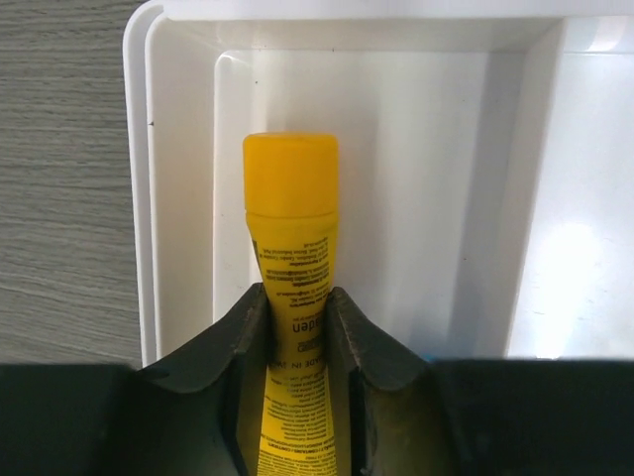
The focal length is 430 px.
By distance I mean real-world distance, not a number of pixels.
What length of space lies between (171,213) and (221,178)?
0.028 metres

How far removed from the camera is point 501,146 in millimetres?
134

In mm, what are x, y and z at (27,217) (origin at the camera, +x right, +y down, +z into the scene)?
(-127, -9, 182)

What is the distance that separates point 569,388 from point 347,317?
0.079 metres

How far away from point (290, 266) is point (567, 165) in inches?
3.48

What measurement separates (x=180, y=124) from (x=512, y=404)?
0.410ft

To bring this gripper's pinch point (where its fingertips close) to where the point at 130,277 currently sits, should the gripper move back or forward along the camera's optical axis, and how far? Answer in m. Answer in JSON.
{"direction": "forward", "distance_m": 0.028}

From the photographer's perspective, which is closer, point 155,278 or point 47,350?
point 155,278

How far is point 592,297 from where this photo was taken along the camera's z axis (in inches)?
5.37

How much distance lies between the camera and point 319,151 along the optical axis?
0.116 m

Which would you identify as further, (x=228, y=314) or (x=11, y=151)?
(x=11, y=151)

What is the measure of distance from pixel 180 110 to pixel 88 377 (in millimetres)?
113

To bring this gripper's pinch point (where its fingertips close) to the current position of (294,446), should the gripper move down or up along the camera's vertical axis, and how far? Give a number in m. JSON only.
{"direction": "down", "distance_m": 0.047}

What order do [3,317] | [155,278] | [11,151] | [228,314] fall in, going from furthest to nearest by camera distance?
[3,317] → [11,151] → [155,278] → [228,314]

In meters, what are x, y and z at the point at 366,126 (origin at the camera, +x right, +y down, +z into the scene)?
(0.016, -0.037, 0.142)

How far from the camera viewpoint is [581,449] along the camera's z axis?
0.030 m

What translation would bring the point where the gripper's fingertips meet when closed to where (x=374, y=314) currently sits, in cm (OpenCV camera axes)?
(2.8, 0.8, 0.6)

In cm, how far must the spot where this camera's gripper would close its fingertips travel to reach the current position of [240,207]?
3.9

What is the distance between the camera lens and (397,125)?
0.457 feet

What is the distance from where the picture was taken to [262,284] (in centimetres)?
13.8

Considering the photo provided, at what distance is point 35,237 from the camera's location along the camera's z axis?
0.602ft

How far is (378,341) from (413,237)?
5.9 centimetres

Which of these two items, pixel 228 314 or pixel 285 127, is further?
pixel 285 127

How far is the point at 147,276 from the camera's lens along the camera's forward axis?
133 millimetres

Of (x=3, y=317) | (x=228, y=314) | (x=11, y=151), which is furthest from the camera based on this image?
(x=3, y=317)

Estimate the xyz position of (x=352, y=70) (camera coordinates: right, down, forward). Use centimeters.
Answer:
(1.1, -5.4, 13.9)

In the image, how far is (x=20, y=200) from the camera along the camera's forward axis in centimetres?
18.1
